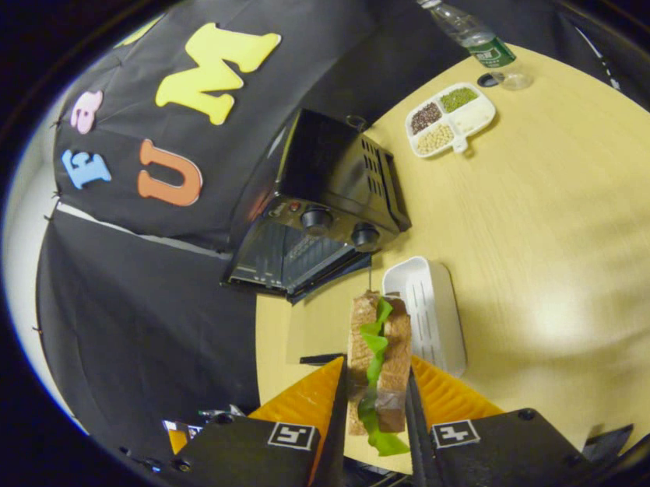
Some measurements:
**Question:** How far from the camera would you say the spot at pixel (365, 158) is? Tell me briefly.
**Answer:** Maybe 368 mm.

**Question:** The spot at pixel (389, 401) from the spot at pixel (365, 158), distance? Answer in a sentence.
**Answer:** The distance is about 364 mm.

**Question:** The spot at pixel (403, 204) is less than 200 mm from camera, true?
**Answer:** no

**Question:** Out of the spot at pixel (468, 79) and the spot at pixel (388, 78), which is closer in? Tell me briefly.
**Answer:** Closer: the spot at pixel (468, 79)

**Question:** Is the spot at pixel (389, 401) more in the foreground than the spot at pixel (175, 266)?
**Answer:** yes

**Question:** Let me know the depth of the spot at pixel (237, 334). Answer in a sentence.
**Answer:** It's about 1194 mm away.

